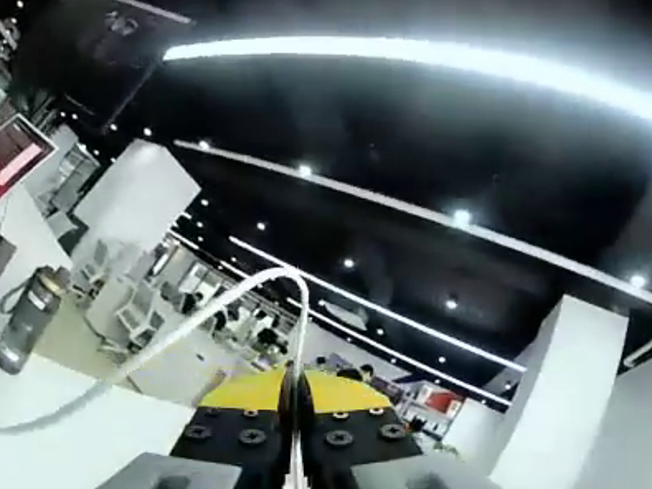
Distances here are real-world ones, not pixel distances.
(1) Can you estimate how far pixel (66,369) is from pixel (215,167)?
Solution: ~4.18 m
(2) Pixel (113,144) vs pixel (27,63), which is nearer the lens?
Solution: pixel (27,63)
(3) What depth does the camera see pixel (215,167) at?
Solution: ~4.50 m
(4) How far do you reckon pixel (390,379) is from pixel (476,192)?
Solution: ~3.82 m
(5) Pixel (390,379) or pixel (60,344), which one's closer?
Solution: pixel (60,344)
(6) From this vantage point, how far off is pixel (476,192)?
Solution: ~2.45 m
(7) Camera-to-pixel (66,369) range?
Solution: ~0.65 m
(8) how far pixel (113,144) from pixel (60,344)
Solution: ~3.63 m
